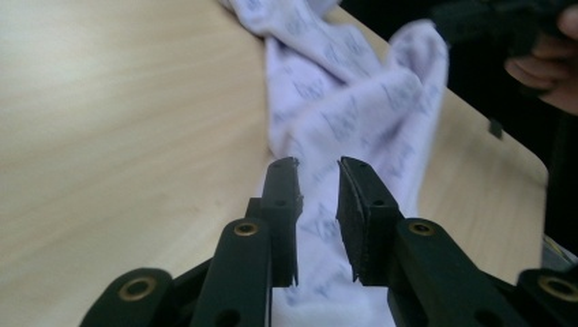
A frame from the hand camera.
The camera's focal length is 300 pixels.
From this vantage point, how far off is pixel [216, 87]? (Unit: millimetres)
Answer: That's 272 millimetres.
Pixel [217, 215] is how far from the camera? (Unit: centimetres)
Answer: 19.6 centimetres.
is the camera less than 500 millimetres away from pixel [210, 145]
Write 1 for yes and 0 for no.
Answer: 1
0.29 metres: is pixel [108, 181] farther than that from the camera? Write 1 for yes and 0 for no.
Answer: 0
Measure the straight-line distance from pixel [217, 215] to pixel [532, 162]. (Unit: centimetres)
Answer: 44.2 centimetres or so.
